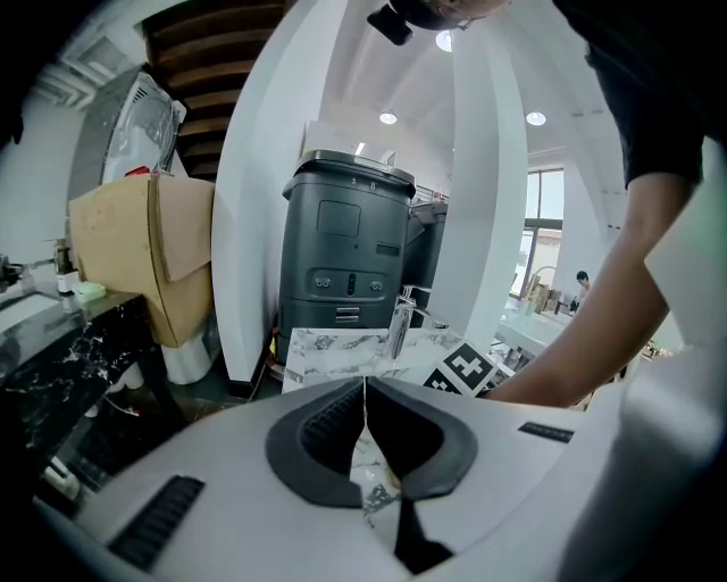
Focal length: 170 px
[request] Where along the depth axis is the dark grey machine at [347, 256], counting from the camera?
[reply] roughly 657mm
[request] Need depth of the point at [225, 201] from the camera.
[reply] roughly 416mm
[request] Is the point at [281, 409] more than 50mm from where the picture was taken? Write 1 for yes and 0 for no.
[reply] 1
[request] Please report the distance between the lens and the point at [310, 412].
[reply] roughly 64mm
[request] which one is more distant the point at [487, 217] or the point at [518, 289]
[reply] the point at [518, 289]
